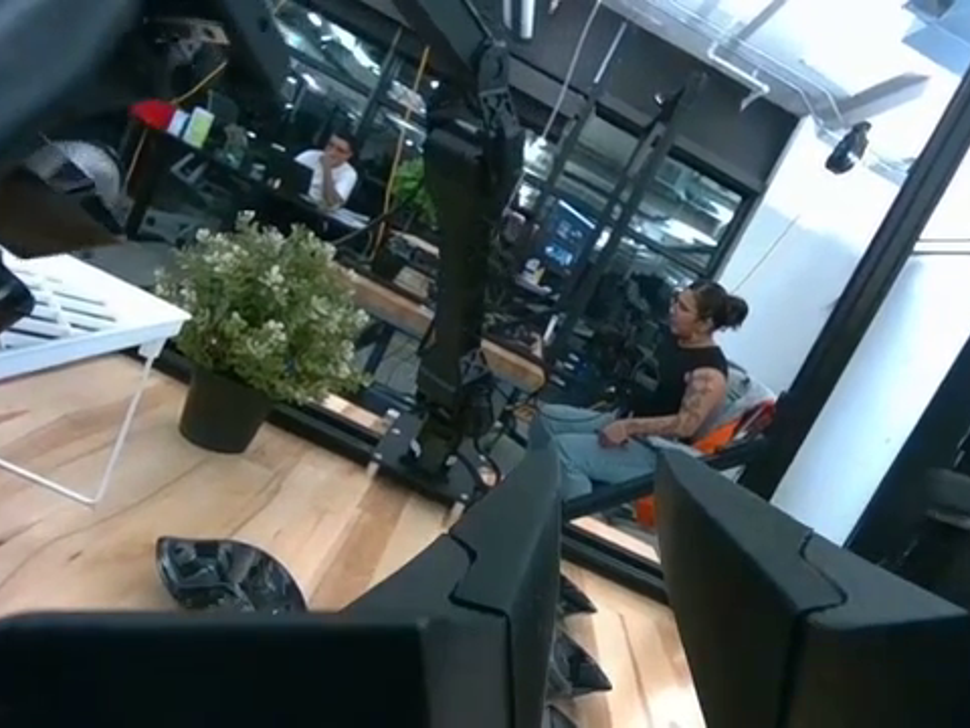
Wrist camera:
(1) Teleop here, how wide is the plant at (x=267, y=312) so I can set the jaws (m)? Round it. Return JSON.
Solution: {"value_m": 0.15}
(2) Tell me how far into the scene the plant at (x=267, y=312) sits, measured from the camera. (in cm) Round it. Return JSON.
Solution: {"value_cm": 56}
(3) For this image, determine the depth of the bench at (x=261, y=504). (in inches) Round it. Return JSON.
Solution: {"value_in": 23}
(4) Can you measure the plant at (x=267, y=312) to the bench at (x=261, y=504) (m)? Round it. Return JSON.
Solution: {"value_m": 0.17}
